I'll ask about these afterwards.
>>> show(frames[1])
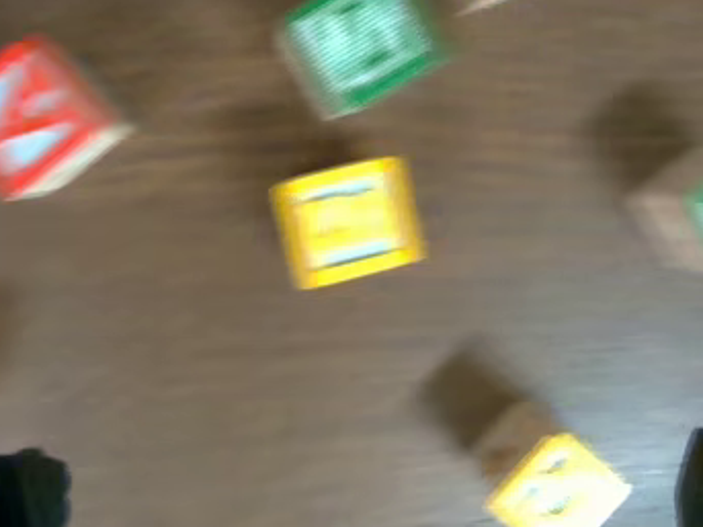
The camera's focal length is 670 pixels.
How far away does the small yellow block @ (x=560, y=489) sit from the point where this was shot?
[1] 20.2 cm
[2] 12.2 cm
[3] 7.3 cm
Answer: [1]
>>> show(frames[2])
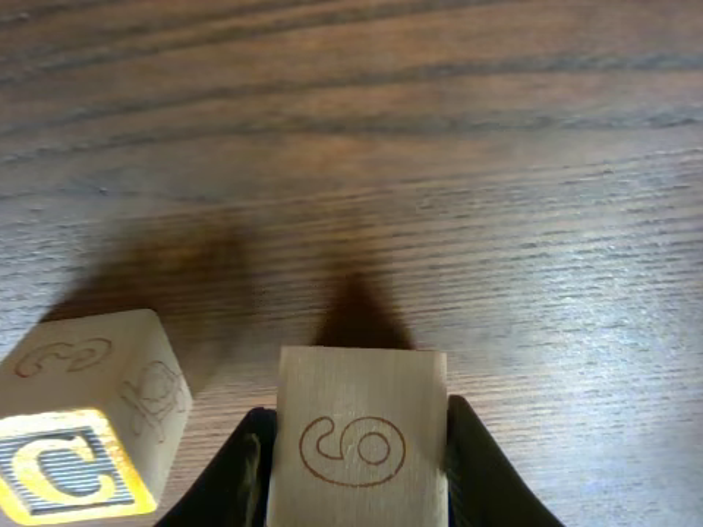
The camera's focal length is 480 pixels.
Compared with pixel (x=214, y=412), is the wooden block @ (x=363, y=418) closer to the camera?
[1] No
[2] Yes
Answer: [2]
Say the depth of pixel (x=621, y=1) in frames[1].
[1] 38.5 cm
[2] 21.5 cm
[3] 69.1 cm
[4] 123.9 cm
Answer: [2]
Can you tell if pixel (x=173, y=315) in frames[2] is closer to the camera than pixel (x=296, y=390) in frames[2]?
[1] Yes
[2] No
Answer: [2]
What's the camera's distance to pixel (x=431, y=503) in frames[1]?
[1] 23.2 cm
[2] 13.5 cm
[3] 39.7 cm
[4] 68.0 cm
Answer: [1]
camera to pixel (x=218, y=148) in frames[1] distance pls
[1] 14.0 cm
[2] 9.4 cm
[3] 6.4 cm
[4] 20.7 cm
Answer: [4]
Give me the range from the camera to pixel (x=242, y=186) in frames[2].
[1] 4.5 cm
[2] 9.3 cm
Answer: [2]
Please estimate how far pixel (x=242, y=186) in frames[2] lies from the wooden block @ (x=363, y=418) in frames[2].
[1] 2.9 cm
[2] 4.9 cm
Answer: [2]
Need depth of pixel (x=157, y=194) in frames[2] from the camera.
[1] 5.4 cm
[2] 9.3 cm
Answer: [2]
